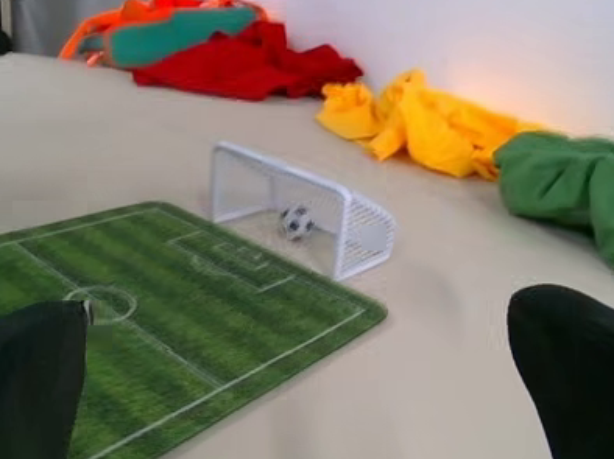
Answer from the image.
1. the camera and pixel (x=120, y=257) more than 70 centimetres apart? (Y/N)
N
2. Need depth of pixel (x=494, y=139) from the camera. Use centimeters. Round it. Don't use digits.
sixty-six centimetres
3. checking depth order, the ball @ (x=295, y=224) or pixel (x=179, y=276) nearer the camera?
pixel (x=179, y=276)
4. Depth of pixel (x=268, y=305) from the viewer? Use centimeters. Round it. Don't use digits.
thirty-one centimetres
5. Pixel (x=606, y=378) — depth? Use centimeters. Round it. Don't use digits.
eight centimetres
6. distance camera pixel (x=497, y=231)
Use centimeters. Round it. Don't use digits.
forty-seven centimetres
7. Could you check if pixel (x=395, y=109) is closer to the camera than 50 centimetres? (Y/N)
N
